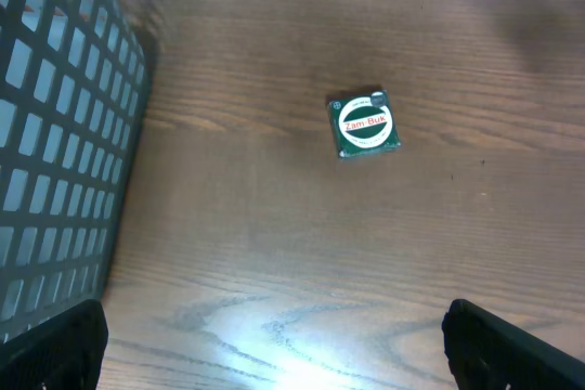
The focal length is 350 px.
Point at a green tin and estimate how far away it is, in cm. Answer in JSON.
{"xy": [361, 115], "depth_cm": 37.6}
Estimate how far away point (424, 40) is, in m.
0.406
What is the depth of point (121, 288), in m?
0.397
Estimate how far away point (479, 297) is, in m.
0.368
